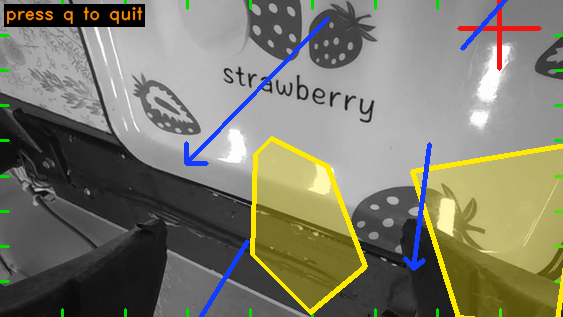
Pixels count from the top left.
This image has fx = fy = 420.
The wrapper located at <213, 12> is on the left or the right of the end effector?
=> left
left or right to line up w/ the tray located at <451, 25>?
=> right
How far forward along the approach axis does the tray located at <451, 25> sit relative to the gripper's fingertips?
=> 10.2 cm
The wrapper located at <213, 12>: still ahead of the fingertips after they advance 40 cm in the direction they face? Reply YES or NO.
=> NO
